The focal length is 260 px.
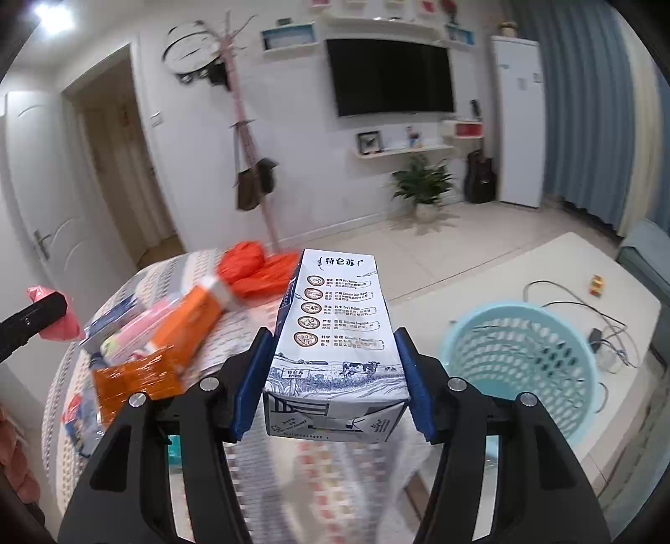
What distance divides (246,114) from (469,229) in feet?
6.021

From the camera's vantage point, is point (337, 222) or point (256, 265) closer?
point (256, 265)

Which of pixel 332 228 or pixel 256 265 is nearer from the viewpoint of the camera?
pixel 256 265

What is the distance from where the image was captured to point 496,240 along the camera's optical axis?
162.7 centimetres

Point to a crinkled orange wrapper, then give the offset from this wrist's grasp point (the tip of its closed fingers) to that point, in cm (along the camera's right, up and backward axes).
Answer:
(138, 377), offset (-20.4, -7.2, -6.3)

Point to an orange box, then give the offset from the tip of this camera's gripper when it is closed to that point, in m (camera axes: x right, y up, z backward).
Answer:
(189, 318), offset (-0.152, -0.012, -0.104)

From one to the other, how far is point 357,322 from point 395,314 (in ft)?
2.101

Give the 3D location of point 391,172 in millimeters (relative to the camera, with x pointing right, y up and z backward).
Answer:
(453, 794, -1916)

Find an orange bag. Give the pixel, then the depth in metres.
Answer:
(251, 268), 0.340 metres

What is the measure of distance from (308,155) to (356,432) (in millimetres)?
1833

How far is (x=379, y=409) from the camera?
0.265ft

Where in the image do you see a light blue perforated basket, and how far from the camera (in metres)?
[524, 364], 0.374 metres

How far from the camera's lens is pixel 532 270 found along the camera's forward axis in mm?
758

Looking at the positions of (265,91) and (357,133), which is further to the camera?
(357,133)

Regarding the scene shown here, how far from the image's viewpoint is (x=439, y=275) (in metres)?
1.440

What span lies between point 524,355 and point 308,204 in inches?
68.41

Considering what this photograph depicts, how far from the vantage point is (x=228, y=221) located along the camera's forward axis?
1.756 meters

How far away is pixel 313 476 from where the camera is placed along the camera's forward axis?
15.5cm

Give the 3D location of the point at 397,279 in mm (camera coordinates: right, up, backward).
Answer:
(363, -44, -1474)

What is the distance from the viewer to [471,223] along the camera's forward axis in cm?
186.7

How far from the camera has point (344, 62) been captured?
131.8cm
